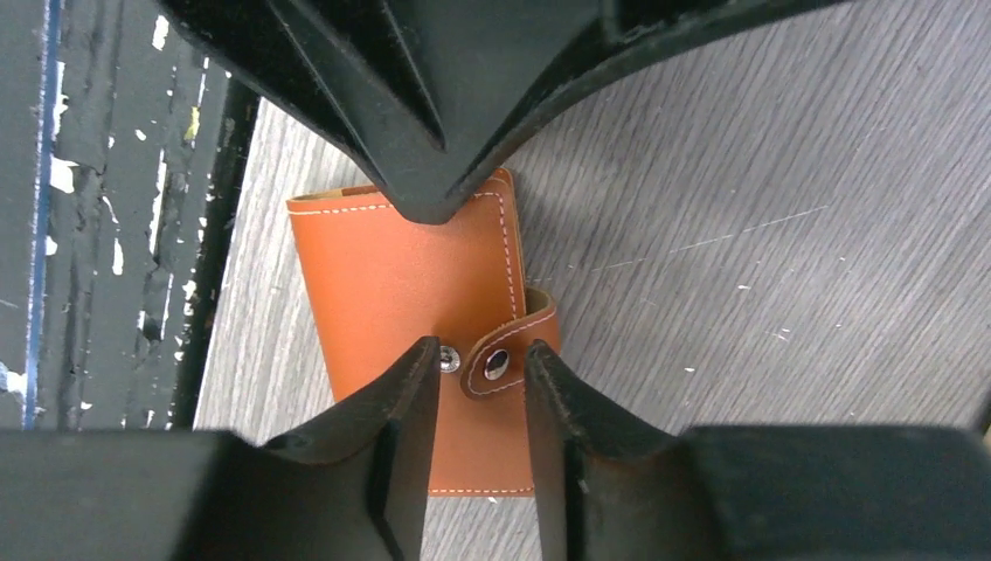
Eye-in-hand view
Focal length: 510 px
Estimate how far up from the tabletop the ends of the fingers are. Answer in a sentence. The fingertips are 3.3 centimeters off the tabletop.
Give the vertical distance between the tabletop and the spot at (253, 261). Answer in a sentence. The spot at (253, 261) is 0.0 centimeters above the tabletop.
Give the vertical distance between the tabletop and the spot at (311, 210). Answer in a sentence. Relative to the tabletop, the height of the spot at (311, 210) is 2.9 centimeters.
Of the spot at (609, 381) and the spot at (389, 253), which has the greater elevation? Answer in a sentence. Of the spot at (609, 381) and the spot at (389, 253), the spot at (389, 253) is higher.
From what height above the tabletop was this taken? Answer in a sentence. The lens's height over the tabletop is 16.9 centimeters.
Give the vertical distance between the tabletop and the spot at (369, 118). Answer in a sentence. Relative to the tabletop, the height of the spot at (369, 118) is 6.7 centimeters.
